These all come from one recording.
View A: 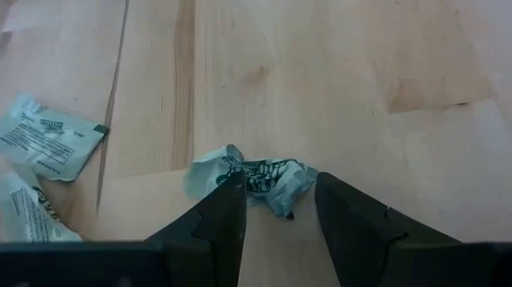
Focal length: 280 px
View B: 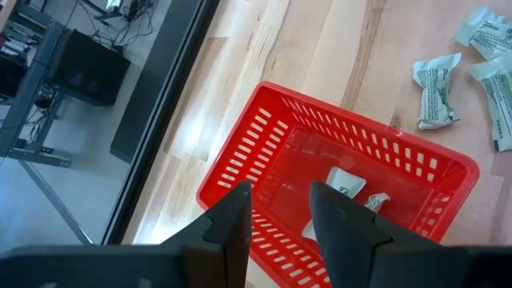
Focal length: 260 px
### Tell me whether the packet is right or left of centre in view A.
Left

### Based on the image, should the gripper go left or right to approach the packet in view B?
Right

